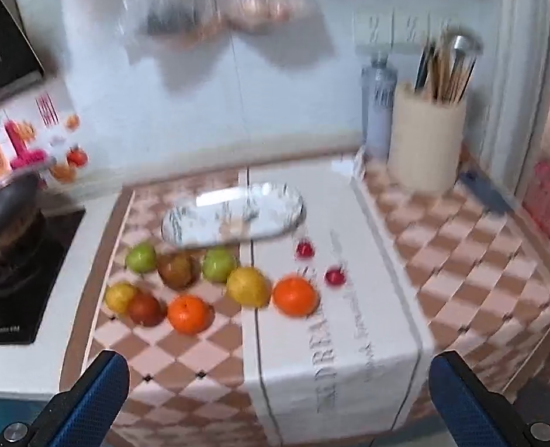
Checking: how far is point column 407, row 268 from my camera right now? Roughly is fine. 0.58 m
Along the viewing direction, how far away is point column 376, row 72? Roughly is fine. 0.71 m
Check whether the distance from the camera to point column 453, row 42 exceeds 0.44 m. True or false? True
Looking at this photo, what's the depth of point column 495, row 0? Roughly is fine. 0.61 m
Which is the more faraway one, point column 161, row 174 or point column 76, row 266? Point column 161, row 174
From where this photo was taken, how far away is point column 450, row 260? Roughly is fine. 0.58 m
